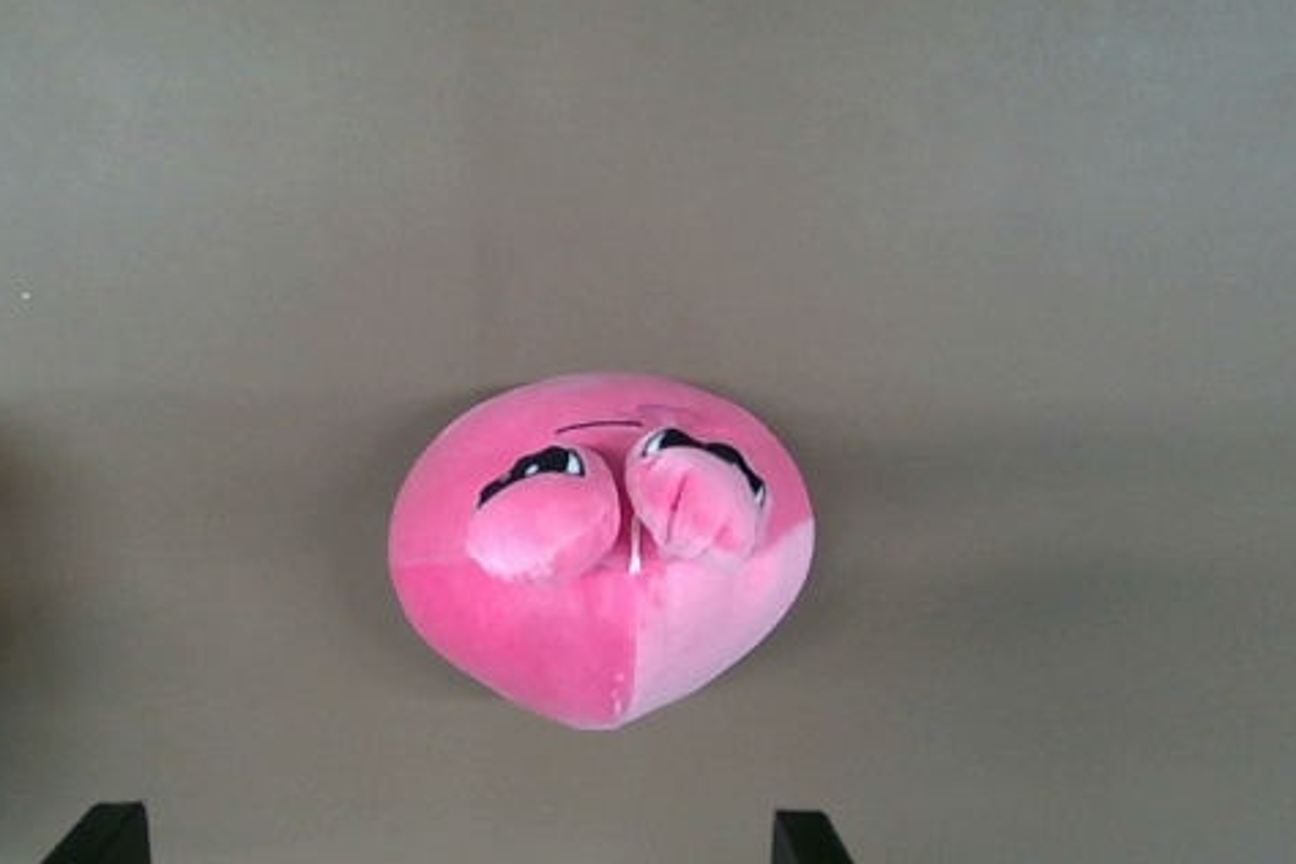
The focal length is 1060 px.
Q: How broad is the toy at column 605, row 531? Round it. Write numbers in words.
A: sixteen centimetres
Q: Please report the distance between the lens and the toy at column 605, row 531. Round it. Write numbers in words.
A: thirty-six centimetres
